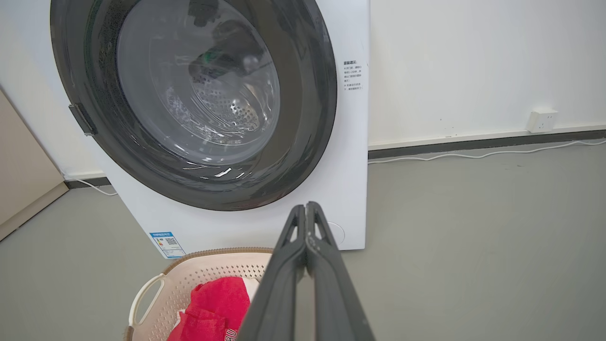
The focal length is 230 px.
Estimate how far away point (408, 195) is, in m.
0.869
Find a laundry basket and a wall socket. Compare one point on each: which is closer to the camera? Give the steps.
Laundry basket: pixel (203, 274), depth ≈ 57.1 cm
Wall socket: pixel (542, 121), depth ≈ 96.4 cm
Comparison: 57.1 < 96.4
Closer: laundry basket
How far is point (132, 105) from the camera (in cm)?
45.2
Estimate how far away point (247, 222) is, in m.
0.610
